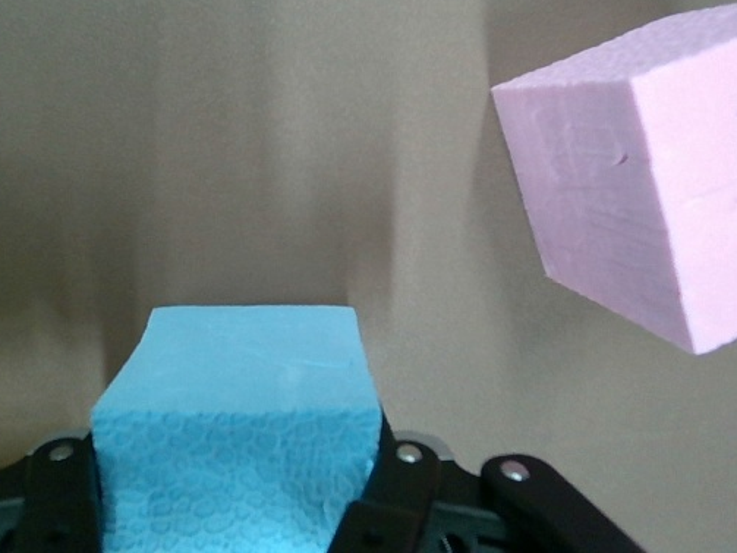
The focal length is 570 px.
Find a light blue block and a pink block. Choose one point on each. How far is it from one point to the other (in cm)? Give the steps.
Light blue block: at (239, 420), depth ≈ 11.2 cm
Pink block: at (629, 134), depth ≈ 11.6 cm
Gap across the image ≈ 9.8 cm
Depth gap = 11.6 − 11.2 = 0.4 cm
Distance = √(gap across the image² + depth gap²) = √(9.8² + 0.4²) = 9.8 cm
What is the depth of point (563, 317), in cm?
18.2
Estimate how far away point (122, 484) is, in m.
0.11
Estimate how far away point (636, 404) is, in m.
0.19
